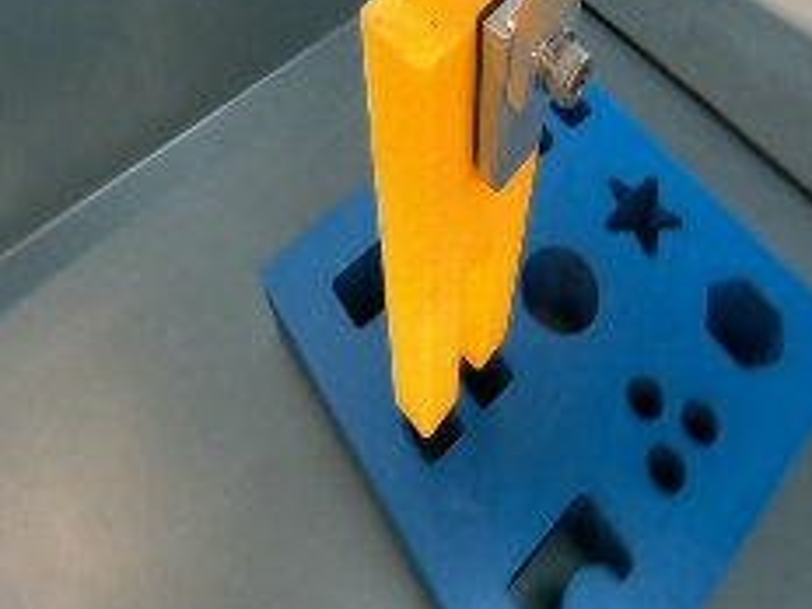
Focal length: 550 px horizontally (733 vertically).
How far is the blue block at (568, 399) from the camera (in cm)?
27.8
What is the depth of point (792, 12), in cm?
6.4
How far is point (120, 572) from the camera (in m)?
0.272
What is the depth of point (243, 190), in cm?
38.2
